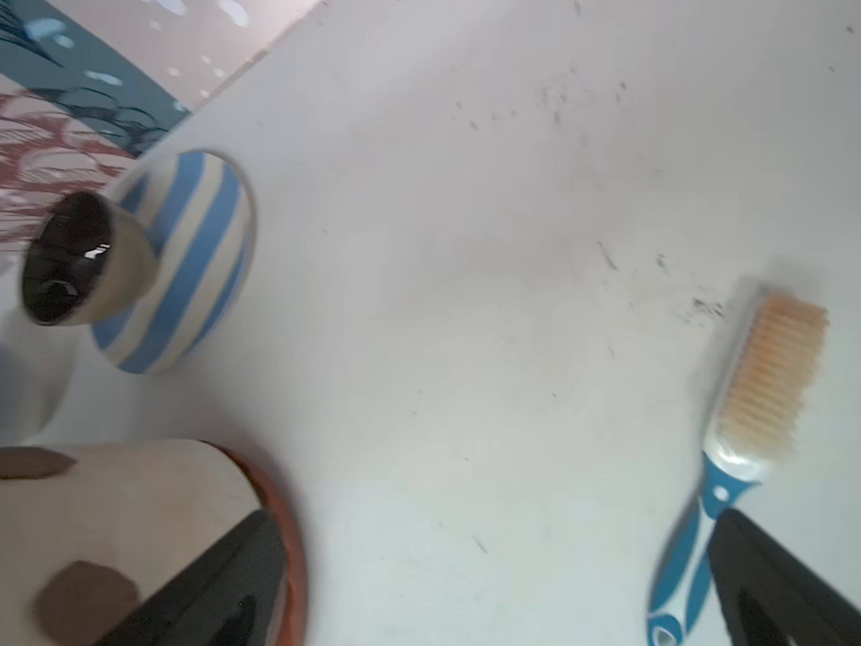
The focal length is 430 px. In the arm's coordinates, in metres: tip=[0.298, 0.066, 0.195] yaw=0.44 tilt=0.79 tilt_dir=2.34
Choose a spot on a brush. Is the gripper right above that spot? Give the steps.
Brush: pixel (750, 430)
Spot straight below the gripper: (589, 457)
Error right in the picture ~ 0.084 m
Error up in the picture ~ 0.018 m
Picture right, in the arm's axes = (cos(yaw), sin(yaw)) = (cos(0.44), sin(0.44)) = (0.905, 0.426)
Picture up, in the arm's axes = (-sin(yaw), cos(yaw)) = (-0.426, 0.905)
Move = error right * picture right + error up * picture up = 0.084 * (0.905, 0.426) + 0.018 * (-0.426, 0.905) = (0.068, 0.052) m
New position = tip + move = (0.298, 0.066) + (0.068, 0.052) = (0.366, 0.118) m
Distance to move = sqrt(0.068**2 + 0.052**2) = 0.086 m
Lined up (within 0.02 m)? 0.086 >= 0.02, so no
